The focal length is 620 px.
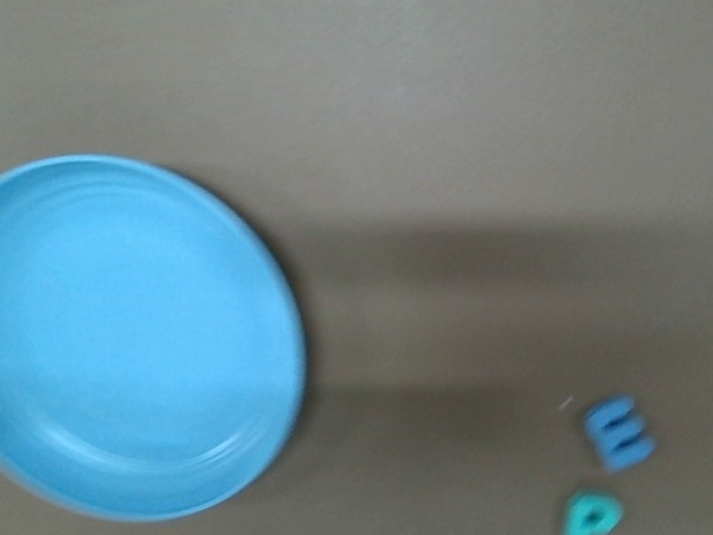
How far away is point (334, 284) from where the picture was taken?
0.322 m

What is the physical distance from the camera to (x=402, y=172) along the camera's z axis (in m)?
0.307

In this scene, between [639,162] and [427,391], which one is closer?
[639,162]

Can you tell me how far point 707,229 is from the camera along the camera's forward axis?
29.7 centimetres

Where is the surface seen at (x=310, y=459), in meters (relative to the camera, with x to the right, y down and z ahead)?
(-0.026, 0.110, 0.345)

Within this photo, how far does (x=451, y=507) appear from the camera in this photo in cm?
34.3

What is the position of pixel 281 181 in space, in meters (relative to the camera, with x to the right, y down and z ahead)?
(-0.037, -0.042, 0.314)

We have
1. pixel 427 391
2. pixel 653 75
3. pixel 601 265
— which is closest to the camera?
pixel 653 75

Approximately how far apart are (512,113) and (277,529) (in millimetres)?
266

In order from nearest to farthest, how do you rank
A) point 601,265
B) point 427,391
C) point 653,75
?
point 653,75, point 601,265, point 427,391

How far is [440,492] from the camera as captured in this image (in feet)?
1.120

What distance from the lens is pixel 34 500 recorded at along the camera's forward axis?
370 millimetres

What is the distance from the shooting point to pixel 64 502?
339 mm

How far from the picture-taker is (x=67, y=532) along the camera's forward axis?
373mm

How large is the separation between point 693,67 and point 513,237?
109mm

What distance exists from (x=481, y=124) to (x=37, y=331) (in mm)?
259

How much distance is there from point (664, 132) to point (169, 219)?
0.794 feet

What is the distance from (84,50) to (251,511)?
26.5 centimetres

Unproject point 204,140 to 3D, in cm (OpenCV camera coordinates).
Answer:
(-7.6, -6.3, 31.4)

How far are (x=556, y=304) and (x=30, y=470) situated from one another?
0.998 feet

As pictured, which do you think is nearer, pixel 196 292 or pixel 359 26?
pixel 359 26

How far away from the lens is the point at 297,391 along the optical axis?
0.306 metres
